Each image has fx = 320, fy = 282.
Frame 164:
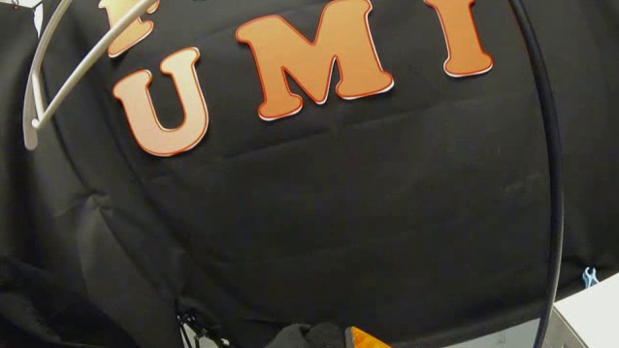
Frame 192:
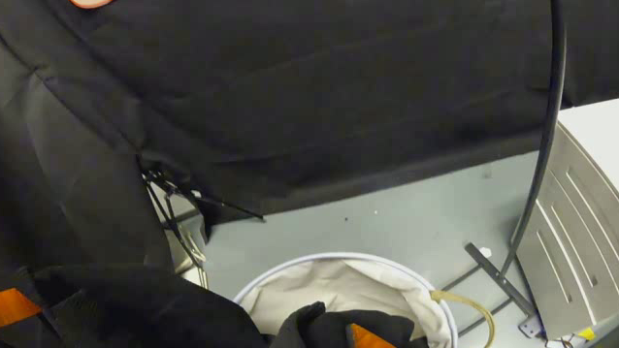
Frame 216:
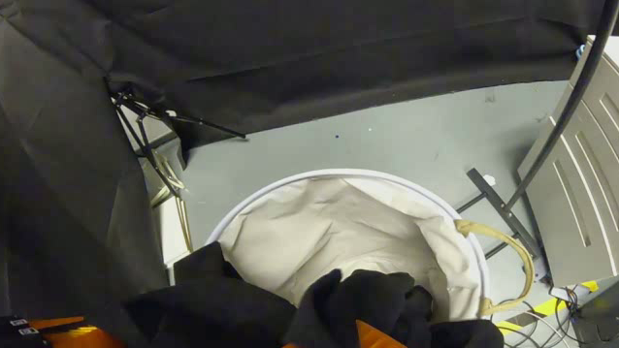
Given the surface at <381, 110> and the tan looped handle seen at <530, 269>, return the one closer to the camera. The tan looped handle seen at <530, 269>
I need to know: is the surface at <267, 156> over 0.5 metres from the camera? Yes
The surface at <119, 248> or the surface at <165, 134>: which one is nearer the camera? The surface at <119, 248>
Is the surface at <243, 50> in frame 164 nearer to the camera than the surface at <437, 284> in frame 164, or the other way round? The surface at <243, 50> in frame 164
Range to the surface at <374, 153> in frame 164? Around 0.849 metres
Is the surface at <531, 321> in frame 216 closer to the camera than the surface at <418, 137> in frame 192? Yes
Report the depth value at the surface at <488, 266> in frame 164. Around 0.910 metres
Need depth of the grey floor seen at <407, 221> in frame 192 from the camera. Around 1.003 metres
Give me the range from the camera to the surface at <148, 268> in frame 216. Around 0.863 metres
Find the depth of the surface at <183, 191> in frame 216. Around 1.041 metres
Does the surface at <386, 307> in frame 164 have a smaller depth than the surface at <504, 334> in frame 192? No
